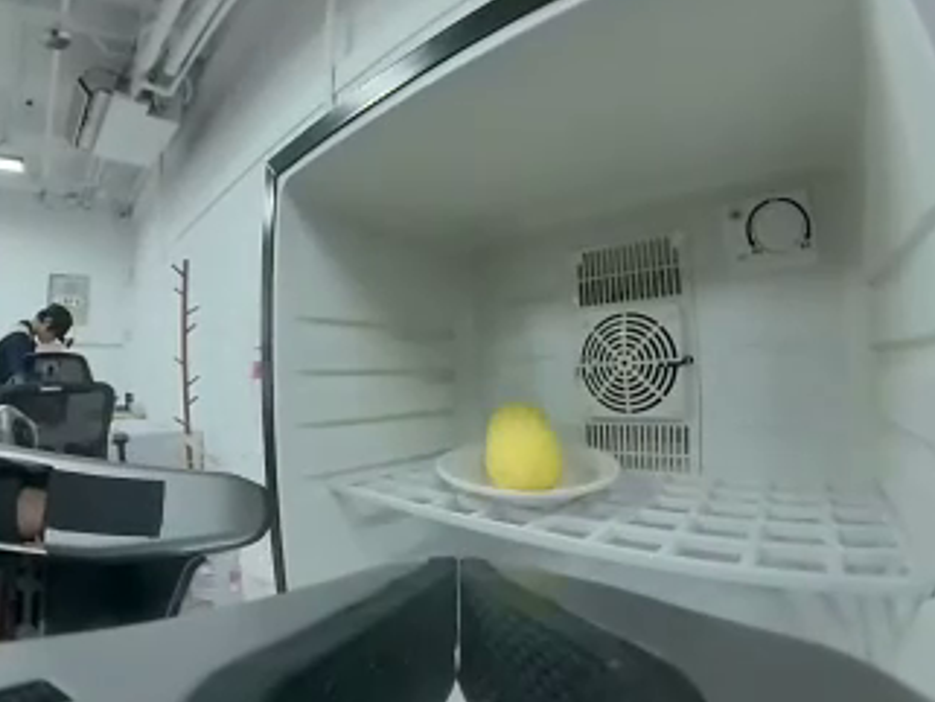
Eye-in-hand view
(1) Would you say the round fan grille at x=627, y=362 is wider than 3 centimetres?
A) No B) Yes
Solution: B
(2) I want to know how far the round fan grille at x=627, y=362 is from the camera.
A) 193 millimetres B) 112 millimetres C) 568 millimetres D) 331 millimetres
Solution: D
